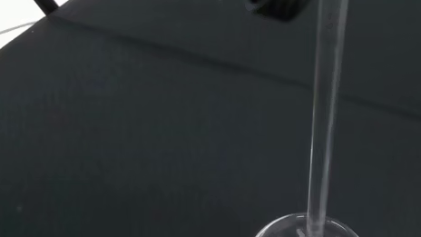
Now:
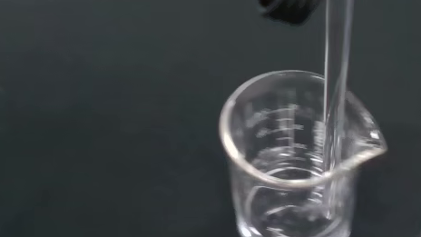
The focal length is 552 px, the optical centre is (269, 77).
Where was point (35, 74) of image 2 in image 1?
[55, 191]
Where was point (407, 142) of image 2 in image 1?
out of view
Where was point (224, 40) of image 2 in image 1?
[232, 161]
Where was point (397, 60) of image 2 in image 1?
[391, 186]
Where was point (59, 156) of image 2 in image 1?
out of view
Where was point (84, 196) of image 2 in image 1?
out of view
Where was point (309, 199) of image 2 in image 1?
out of view
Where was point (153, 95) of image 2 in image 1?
[167, 216]
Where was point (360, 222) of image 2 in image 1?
out of view
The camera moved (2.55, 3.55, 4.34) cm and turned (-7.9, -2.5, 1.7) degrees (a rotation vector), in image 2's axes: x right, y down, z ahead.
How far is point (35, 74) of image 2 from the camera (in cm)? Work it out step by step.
Same point in image 1: (55, 191)
Lens distortion: small
Corrected for the turn = (55, 191) rotated by (7.9, 2.5, -1.7) degrees = (88, 118)
Disparity in x = 88 − 35 = 53 px
Pixels from centre = 88 − 269 = -181 px
Depth = (focal length × move right − pixels from centre × move ahead) / disparity = (552 × 2.55 − (-181) × 4.34) / 53 = (1407.6 − (-785.54)) / 53 = 2193.14 / 53 = 41.4 cm
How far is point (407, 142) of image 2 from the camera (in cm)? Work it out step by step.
Same point in image 1: out of view, so can't triangulate
Depth ≈ 36.5 cm
